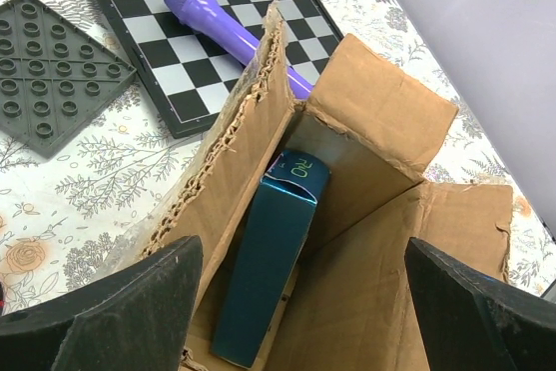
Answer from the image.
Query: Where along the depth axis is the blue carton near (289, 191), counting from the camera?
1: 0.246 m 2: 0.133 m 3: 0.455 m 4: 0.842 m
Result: 1: 0.246 m
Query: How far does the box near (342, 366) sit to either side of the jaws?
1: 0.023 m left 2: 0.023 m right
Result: 2: 0.023 m right
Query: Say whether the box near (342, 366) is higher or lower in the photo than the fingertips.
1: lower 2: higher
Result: 1: lower
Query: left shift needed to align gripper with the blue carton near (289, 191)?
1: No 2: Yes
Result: 2: Yes
